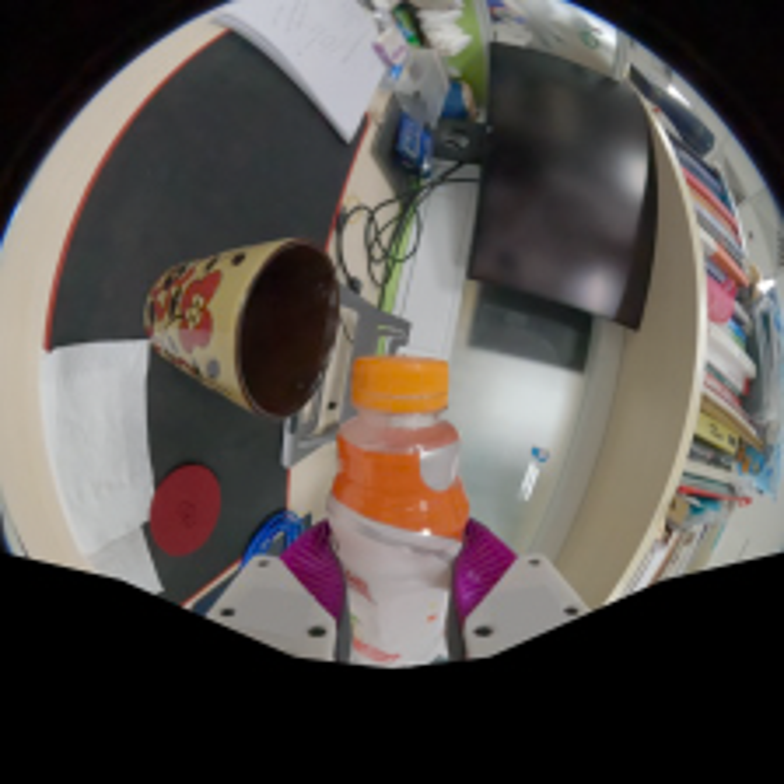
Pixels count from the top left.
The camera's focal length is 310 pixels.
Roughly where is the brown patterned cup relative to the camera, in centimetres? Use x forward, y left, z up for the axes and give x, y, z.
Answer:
(17.9, 8.8, 4.3)
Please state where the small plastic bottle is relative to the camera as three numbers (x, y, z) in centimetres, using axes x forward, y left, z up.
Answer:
(9.7, -0.1, -3.8)
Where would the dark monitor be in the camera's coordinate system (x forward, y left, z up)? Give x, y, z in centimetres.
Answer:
(34.1, -27.6, 31.6)
